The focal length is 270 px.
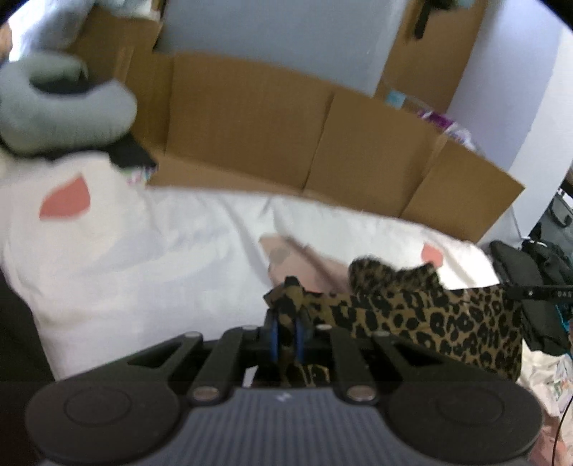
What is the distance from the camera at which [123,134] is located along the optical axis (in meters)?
0.350

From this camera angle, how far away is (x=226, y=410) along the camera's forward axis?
0.053m

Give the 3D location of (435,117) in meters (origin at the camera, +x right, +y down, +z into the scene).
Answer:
(0.288, -0.260, 0.395)

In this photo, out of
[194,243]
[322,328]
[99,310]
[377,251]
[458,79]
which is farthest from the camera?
[458,79]

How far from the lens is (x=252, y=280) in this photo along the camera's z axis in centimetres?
27.7

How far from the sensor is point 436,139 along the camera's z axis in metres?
0.384

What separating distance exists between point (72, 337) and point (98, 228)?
0.430 ft

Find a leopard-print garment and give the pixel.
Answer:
(430, 319)

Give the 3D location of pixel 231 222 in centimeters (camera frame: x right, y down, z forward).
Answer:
(-6.5, -4.0, 32.8)

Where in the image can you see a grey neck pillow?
[54, 107]

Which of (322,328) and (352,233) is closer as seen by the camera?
(322,328)

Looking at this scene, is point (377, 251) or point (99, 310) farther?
point (377, 251)

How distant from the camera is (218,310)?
24.1cm

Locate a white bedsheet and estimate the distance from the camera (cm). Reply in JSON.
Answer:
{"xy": [143, 258], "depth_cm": 25.8}

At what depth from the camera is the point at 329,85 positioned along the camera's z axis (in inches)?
14.09

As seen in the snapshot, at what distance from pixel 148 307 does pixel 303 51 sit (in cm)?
47.2

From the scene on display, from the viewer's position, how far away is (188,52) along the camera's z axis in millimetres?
346

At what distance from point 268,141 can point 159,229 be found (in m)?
0.247

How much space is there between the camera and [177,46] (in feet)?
1.209

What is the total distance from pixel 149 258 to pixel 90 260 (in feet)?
0.235
